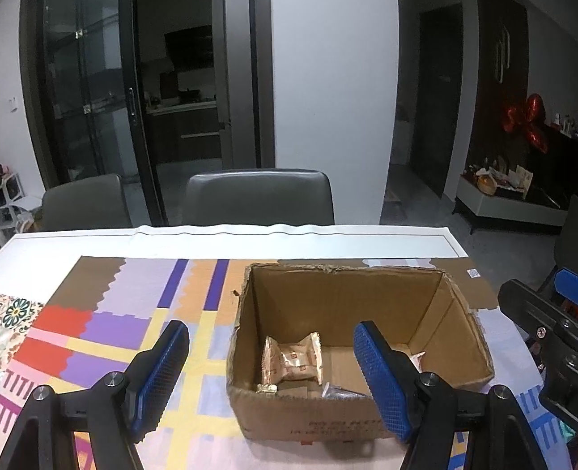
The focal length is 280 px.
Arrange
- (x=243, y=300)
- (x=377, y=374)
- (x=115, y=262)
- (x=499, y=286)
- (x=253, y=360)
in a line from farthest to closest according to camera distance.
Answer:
(x=499, y=286) → (x=115, y=262) → (x=253, y=360) → (x=243, y=300) → (x=377, y=374)

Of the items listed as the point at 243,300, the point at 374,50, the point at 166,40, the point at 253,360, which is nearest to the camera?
the point at 243,300

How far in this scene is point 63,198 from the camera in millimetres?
677

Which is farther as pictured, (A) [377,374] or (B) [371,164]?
(B) [371,164]

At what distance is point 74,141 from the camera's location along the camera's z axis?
1282 mm

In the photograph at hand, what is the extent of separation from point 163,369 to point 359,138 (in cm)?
136.7

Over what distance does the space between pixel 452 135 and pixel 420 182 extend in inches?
30.34

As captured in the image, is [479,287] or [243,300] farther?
[479,287]

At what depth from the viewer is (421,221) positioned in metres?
2.16

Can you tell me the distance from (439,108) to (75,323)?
327.2cm

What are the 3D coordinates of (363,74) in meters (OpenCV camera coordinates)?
(0.354, -0.750, 1.096)

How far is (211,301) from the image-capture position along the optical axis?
1.459 ft

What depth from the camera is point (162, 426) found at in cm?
25.3

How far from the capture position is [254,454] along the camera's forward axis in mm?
237

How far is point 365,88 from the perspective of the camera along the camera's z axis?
3.733 ft

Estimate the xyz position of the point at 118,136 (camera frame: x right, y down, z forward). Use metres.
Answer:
(-0.983, -0.596, 1.320)

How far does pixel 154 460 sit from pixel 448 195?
291.6 centimetres

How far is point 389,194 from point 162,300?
1885mm

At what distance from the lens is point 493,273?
1.59 metres

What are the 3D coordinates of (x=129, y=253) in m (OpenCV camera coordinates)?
(-0.367, 0.038, 0.557)

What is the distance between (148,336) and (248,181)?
429 millimetres

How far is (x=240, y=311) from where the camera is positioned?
235mm

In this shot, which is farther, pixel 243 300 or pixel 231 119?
pixel 231 119
